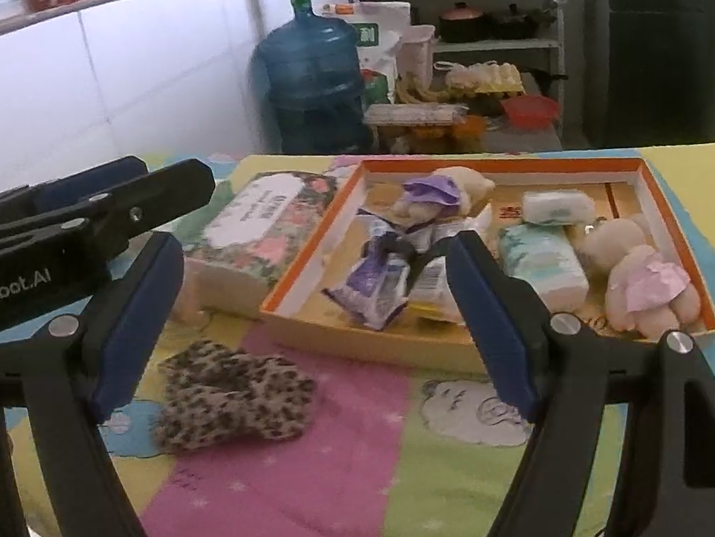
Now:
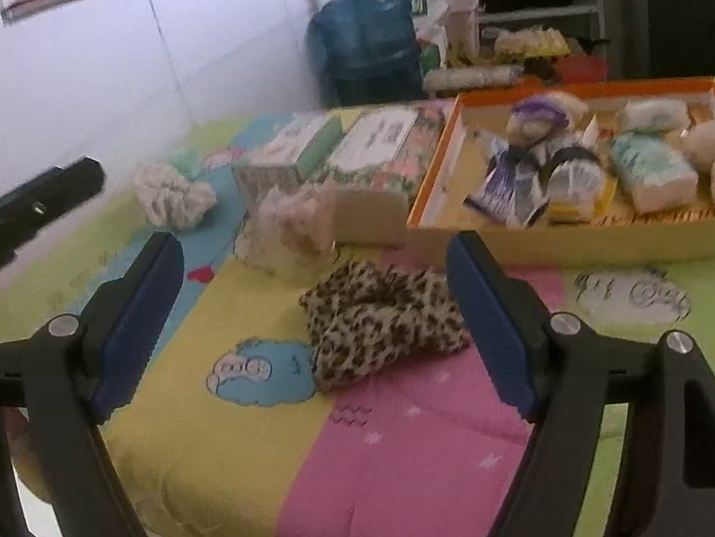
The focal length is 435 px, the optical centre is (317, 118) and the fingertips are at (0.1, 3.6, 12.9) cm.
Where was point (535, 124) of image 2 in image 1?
[421, 208]
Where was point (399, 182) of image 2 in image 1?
[260, 265]
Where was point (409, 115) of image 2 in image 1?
[297, 184]
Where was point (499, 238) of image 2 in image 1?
[351, 335]
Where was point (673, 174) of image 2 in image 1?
[560, 281]
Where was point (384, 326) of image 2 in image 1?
[212, 411]
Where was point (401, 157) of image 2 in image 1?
[271, 236]
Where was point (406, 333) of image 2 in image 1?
[232, 420]
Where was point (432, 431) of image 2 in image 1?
[251, 507]
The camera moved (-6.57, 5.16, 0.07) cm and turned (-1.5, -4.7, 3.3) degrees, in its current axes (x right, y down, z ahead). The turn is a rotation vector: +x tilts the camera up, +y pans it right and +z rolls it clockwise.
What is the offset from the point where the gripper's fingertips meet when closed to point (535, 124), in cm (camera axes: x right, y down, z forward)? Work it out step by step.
Same point in image 1: (421, 208)
Lens distortion: too large to triangulate
Estimated depth ≈ 32.5 cm
Right of the camera ≈ 17.9 cm
Down from the camera ≈ 0.5 cm
Offset = (right, down, depth) - fingertips = (17.9, 0.5, 32.5) - (0.1, 3.6, 12.9) = (17.8, -3.1, 19.6) cm
Between the fingers? no
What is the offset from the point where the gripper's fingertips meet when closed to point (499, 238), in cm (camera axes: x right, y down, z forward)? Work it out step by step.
Same point in image 1: (351, 335)
Lens distortion: too large to triangulate
Estimated depth ≈ 24.1 cm
Right of the camera ≈ 11.1 cm
Down from the camera ≈ 7.3 cm
Offset = (right, down, depth) - fingertips = (11.1, 7.3, 24.1) - (0.1, 3.6, 12.9) = (11.0, 3.7, 11.2) cm
Between the fingers? no
